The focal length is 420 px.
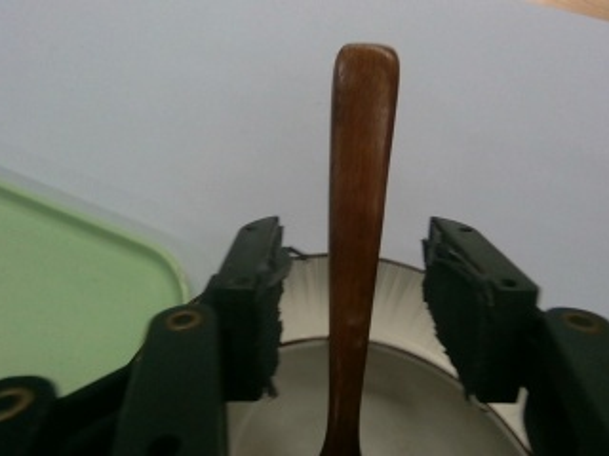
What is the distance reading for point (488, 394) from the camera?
0.074 meters

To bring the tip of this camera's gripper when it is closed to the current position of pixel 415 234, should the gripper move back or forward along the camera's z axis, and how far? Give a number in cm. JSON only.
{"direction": "forward", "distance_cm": 9.3}

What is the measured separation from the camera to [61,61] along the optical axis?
25.1 centimetres

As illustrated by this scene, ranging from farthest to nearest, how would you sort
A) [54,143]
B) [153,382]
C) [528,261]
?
1. [54,143]
2. [528,261]
3. [153,382]

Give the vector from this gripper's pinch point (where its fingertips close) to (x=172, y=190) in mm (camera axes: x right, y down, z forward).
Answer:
(-81, -26, 104)

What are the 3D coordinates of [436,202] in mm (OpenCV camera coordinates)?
(68, -13, 211)

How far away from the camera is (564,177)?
0.706ft

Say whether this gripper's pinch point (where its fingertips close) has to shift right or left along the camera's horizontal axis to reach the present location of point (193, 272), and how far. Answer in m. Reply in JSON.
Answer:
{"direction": "left", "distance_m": 0.066}

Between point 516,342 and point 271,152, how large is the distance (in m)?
0.173

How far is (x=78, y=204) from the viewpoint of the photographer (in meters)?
0.214

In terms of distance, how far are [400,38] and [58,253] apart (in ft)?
0.739

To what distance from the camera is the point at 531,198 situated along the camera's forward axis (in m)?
0.211

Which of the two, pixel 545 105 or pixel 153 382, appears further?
pixel 545 105

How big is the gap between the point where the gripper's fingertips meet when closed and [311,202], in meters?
0.103

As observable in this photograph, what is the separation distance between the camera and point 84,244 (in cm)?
20.2

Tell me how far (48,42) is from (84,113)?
0.062m

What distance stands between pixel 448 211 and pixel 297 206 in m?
0.077

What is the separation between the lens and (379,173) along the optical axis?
0.085 meters

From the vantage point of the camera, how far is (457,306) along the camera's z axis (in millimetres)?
83

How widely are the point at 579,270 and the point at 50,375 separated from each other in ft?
0.812

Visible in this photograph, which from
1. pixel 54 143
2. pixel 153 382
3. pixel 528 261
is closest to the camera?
pixel 153 382

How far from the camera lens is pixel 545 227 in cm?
20.5

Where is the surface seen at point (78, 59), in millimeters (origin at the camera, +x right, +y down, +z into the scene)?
(-135, -101, 251)

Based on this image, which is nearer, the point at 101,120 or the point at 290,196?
the point at 290,196

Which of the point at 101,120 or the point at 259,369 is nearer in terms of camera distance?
the point at 259,369

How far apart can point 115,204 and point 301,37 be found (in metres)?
0.148

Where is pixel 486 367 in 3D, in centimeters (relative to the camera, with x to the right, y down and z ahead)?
(3.3, 2.5, 7.3)
